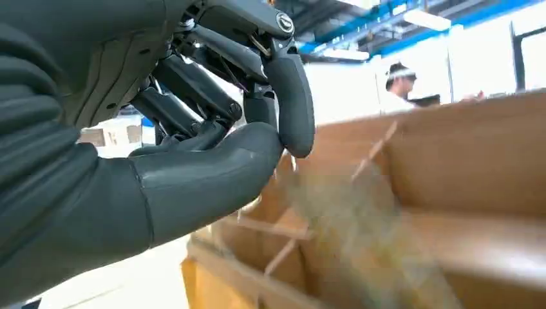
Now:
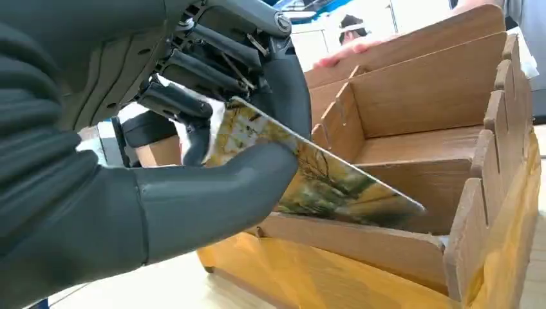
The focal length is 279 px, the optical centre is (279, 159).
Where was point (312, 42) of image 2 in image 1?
[362, 85]
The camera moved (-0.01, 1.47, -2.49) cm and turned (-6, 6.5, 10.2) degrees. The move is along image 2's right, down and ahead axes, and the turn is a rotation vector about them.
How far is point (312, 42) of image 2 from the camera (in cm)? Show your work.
In image 1: (362, 85)
Lens distortion: small
With the camera's turn undone = (362, 85) rotated by (6, -6.5, -10.2) degrees = (314, 44)
Disparity in x = 314 − 312 = 2 px, too small to triangulate
Depth ≈ 55.1 cm
